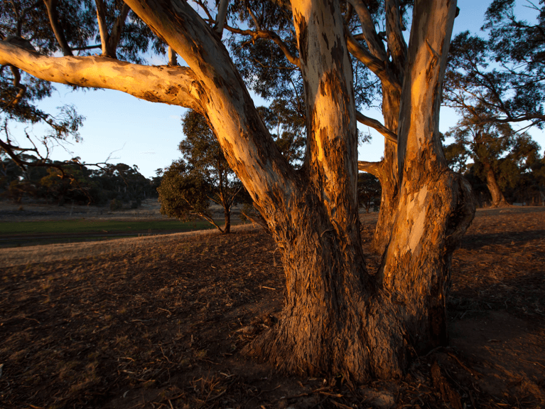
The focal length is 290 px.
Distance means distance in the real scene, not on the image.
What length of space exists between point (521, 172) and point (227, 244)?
30.6 meters

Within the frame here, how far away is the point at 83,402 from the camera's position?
1.90 meters

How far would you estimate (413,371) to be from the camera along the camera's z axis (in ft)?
6.97

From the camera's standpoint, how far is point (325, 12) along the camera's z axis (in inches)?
95.1

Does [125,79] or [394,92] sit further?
[394,92]

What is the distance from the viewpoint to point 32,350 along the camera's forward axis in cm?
248

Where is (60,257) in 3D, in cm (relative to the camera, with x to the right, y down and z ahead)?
(-472, 119, 633)

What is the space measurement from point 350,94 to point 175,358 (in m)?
2.68

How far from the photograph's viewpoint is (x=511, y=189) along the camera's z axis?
110 feet

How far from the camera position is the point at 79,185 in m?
6.17

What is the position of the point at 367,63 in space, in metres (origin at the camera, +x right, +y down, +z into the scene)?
(1.66, -2.46, 5.03)

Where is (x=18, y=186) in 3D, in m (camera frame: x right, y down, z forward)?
(-31.30, -2.18, 34.91)

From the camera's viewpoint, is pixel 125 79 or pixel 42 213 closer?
pixel 125 79

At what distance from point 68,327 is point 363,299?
289 centimetres

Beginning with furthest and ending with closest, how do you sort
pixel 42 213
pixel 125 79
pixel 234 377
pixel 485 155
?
pixel 42 213
pixel 485 155
pixel 125 79
pixel 234 377

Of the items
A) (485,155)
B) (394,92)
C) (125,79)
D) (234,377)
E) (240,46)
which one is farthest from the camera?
(485,155)

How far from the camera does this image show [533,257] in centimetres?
463

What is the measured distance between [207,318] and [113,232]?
747 inches

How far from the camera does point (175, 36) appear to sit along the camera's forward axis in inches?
85.2

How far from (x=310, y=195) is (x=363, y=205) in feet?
67.2

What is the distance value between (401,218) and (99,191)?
4501 cm

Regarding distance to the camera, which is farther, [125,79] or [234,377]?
[125,79]

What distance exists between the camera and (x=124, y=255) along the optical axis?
616cm
